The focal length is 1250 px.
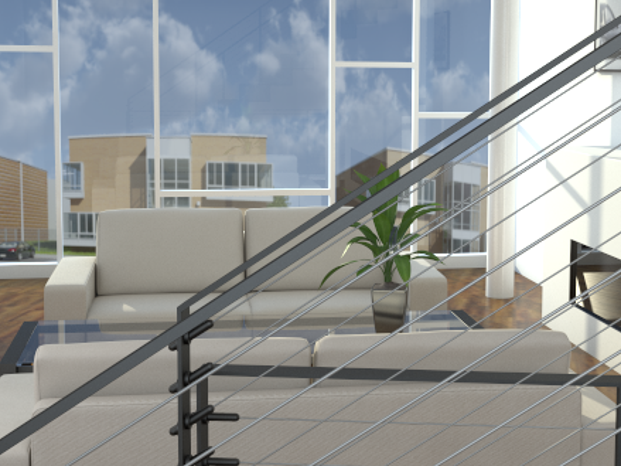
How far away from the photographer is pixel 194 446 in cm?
289

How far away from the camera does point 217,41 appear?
7226 mm

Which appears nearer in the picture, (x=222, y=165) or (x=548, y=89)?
(x=548, y=89)

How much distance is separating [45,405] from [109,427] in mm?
147

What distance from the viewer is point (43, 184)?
23.7 feet

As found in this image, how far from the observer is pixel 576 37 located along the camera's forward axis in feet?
20.5

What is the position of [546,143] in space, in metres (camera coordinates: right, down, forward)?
(1.29, -0.49, 6.76)

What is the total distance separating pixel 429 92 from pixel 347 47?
1.84 feet

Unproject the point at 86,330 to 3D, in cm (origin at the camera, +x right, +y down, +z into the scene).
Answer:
(-77, 34, 443)

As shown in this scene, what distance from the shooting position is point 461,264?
7.52 metres

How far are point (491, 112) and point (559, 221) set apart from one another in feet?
3.36

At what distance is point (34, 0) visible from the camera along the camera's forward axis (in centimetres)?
707

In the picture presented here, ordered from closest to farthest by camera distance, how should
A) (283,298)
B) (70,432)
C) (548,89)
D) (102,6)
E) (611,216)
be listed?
(548,89) < (70,432) < (611,216) < (283,298) < (102,6)

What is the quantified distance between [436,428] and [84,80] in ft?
15.3

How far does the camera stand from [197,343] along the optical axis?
9.66 ft

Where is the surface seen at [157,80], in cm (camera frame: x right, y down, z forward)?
(-86, -87, 719)

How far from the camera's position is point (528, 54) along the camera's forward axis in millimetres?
7066

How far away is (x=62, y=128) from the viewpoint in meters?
7.18

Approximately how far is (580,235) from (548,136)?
1.50 metres

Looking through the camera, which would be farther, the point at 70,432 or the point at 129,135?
the point at 129,135

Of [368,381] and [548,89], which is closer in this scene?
[548,89]

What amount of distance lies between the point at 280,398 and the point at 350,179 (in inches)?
180

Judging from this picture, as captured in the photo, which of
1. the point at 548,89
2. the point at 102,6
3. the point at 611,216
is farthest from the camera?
the point at 102,6
